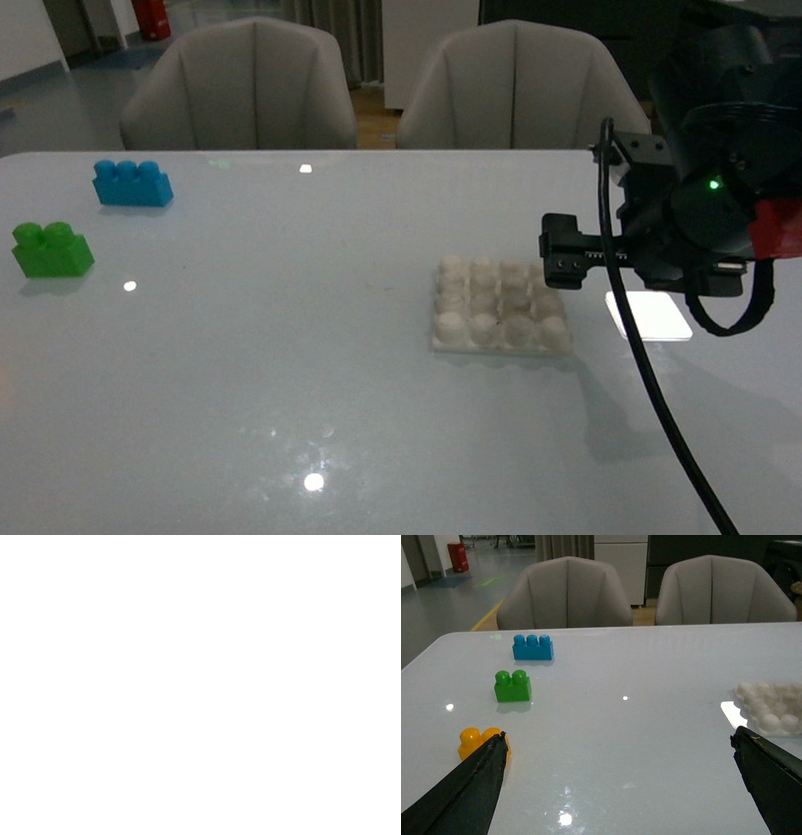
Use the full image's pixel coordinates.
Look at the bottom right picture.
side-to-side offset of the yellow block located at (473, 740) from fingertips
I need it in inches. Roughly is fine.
Left 6 in

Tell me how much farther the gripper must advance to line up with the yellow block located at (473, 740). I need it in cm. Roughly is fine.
About 21 cm

